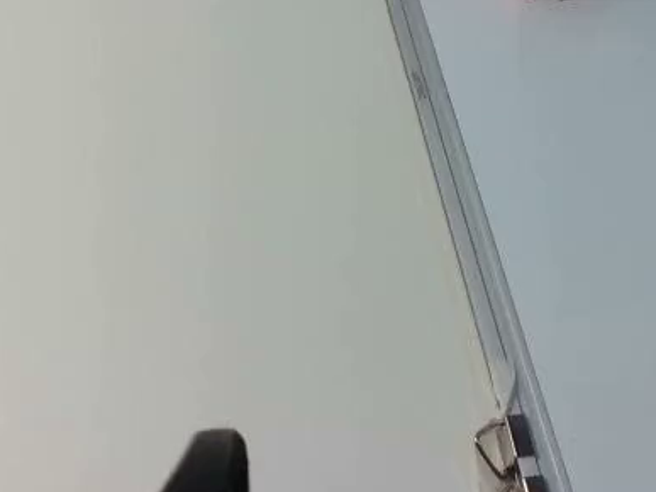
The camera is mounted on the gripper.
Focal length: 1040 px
shallower of point (350, 458) and point (278, 212)	point (350, 458)
more remote of point (517, 102) and point (575, 331)	point (517, 102)
farther target (point (88, 414), point (639, 33))	point (639, 33)
distance from camera to point (244, 348)	46.4 centimeters
point (575, 331)–point (244, 348) distance	14.6 centimeters
point (517, 102) / point (350, 458) distance	22.3 centimeters
Euclidean point (88, 414)–point (639, 33)	36.2 centimeters
